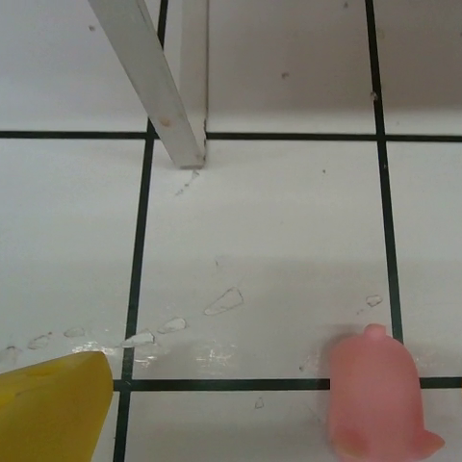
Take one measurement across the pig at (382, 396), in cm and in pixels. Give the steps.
Real size ≈ 3.1 cm
Edge pixels: (327, 417), (419, 383)
Apparent size = √((419 − 327)² + (417 − 383)²) = 98 px
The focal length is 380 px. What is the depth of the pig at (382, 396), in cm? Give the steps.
Depth = focal length × real size / apparent size = 380 × 3.1 / 98 = 12.0 cm
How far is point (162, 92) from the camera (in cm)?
11.1
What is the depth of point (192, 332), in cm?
14.2
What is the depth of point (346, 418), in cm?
11.5
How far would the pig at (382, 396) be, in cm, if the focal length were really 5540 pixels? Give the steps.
Depth = focal length × real size / apparent size = 5540 × 3.1 / 98 = 175.2 cm
